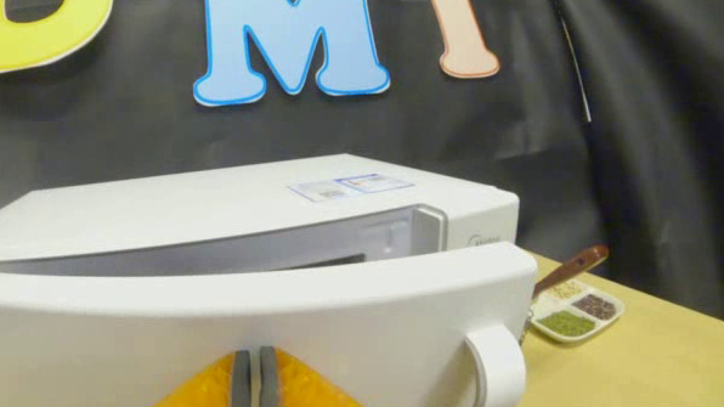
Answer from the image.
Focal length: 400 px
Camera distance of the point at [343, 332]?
About 5.8 inches from the camera.

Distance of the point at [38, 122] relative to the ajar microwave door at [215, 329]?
That's roughly 20.5 inches.

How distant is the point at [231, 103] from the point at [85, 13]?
~11.5 inches

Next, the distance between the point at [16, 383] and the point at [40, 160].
About 18.3 inches.

